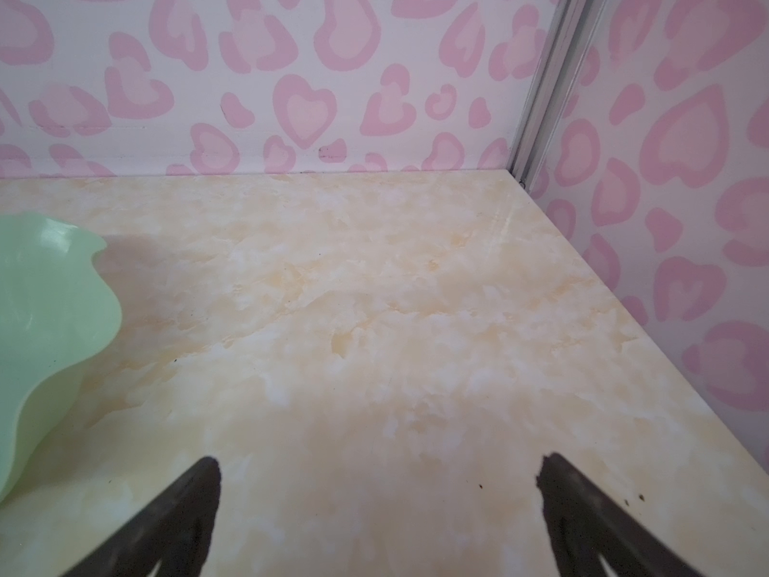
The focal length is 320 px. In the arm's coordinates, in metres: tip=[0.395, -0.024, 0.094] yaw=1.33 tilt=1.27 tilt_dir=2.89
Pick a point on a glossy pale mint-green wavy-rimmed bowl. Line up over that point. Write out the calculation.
Glossy pale mint-green wavy-rimmed bowl: pixel (20, 311)
Spot straight below the gripper: (368, 541)
Error right in the image: about -0.223 m
Error up in the image: about 0.107 m
Image right, in the arm's axes = (cos(yaw), sin(yaw)) = (cos(1.33), sin(1.33)) = (0.238, 0.971)
Image up, in the arm's axes = (-sin(yaw), cos(yaw)) = (-0.971, 0.238)
Move = error right * image right + error up * image up = -0.223 * (0.238, 0.971) + 0.107 * (-0.971, 0.238) = (-0.157, -0.191) m
Target = tip + move = (0.395, -0.024) + (-0.157, -0.191) = (0.238, -0.215) m
Length of the move = sqrt((-0.157)^2 + (-0.191)^2) = 0.247 m
Lined up before the move (within 0.02 m)? 0.247 >= 0.02, so no
